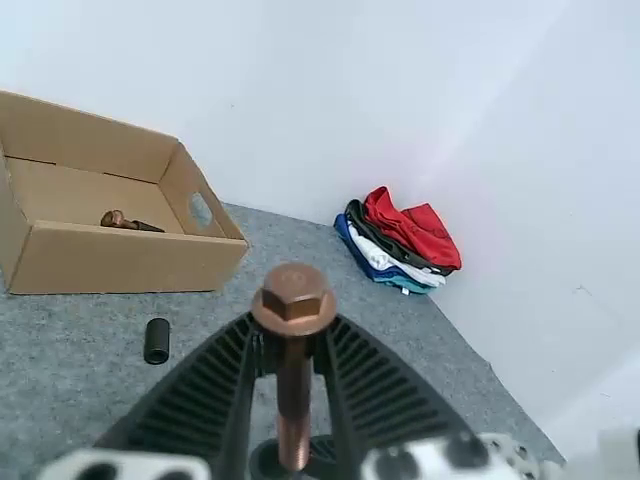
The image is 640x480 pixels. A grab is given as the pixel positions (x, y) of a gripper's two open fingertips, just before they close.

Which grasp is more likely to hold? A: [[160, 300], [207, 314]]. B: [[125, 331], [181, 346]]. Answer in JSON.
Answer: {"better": "B", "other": "misses"}

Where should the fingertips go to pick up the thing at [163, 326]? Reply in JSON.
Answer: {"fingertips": [[128, 338], [177, 347]]}

